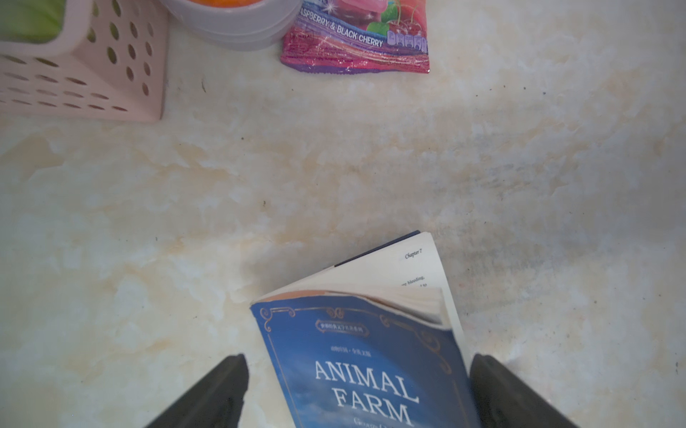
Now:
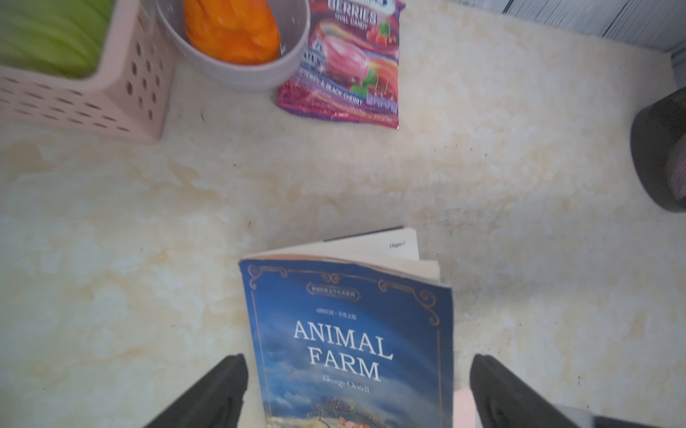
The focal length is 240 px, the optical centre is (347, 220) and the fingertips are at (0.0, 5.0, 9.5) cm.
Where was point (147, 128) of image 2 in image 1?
[144, 106]
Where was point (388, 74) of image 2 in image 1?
[413, 3]
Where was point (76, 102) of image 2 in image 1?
[59, 78]
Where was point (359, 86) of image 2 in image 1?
[378, 23]
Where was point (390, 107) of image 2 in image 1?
[417, 46]
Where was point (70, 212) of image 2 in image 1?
[84, 205]
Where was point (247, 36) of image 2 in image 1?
out of view
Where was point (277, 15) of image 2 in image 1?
out of view
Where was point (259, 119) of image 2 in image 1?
[264, 82]
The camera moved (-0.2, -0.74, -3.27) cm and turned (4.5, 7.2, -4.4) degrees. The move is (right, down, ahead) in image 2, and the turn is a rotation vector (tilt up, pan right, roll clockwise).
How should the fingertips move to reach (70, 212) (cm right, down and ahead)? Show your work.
In image 1: (84, 205)
Lens distortion: small
With the camera's turn undone = (84, 205) rotated by (-4.5, -7.2, 4.4) degrees = (10, 198)
Parallax in x = 10 - 70 = -60 px
Pixels from centre = 10 - 347 = -337 px
Depth = (focal length * move right - pixels from centre * move ahead) / parallax = (240 * (-0.2) - (-337) * (-3.27)) / (-60) = (-48 - 1101.99) / (-60) = -1149.99 / (-60) = 19.2 cm
Right of the camera = (x - centre x) * depth / focal length = (70 - 347) * 19.2 / 240 = -22.2 cm
Down from the camera = (y - centre y) * depth / focal length = (212 - 220) * 19.2 / 240 = -0.6 cm
From the fingertips = (right, down, depth) - fingertips = (-22.2, -0.6, 19.2) - (0.0, 5.0, 9.5) = (-22.2, -5.6, 9.7) cm
Would the fingertips close on that exact spot? no
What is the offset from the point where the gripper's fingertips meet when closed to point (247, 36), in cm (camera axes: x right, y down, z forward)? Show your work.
In image 1: out of view, so can't triangulate
Depth ≈ 19.0 cm
Right of the camera ≈ -7.9 cm
Down from the camera ≈ -13.7 cm
From the fingertips = (right, down, depth) - fingertips = (-7.9, -13.7, 19.0) - (0.0, 5.0, 9.5) = (-7.9, -18.7, 9.5) cm
Would the fingertips close on that exact spot? no
